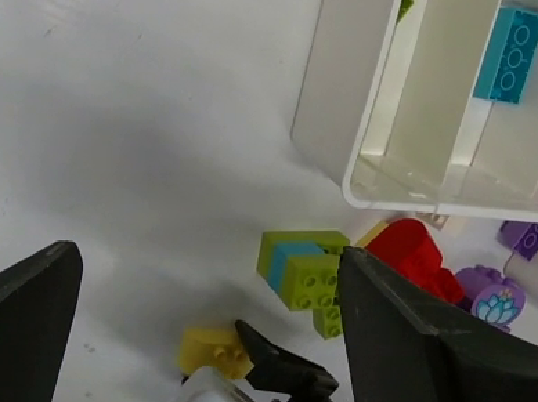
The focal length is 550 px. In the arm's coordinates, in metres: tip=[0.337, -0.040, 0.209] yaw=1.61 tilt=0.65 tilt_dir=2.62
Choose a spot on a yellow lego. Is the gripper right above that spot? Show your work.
Yellow lego: pixel (216, 348)
Spot straight below the gripper: (93, 118)
Error right in the image ≈ 0.071 m
Error up in the image ≈ -0.171 m
Image right, in the arm's axes = (cos(yaw), sin(yaw)) = (cos(1.61), sin(1.61)) = (-0.039, 0.999)
Image up, in the arm's axes = (-sin(yaw), cos(yaw)) = (-0.999, -0.039)
Move = error right × image right + error up × image up = 0.071 × (-0.039, 0.999) + (-0.171) × (-0.999, -0.039) = (0.168, 0.078) m
Goal = tip + move = (0.337, -0.040) + (0.168, 0.078) = (0.505, 0.038) m
Distance to move = √(0.168² + 0.078²) = 0.185 m
Lined up (within 0.02 m)? 0.185 ≥ 0.02, so no
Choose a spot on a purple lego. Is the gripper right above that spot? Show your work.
Purple lego: pixel (523, 238)
Spot straight below the gripper: (93, 118)
Error right in the image ≈ 0.350 m
Error up in the image ≈ -0.126 m
Image right, in the arm's axes = (cos(yaw), sin(yaw)) = (cos(1.61), sin(1.61)) = (-0.039, 0.999)
Image up, in the arm's axes = (-sin(yaw), cos(yaw)) = (-0.999, -0.039)
Move = error right × image right + error up × image up = 0.350 × (-0.039, 0.999) + (-0.126) × (-0.999, -0.039) = (0.112, 0.355) m
Goal = tip + move = (0.337, -0.040) + (0.112, 0.355) = (0.449, 0.315) m
Distance to move = √(0.112² + 0.355²) = 0.372 m
Lined up (within 0.02 m)? 0.372 ≥ 0.02, so no
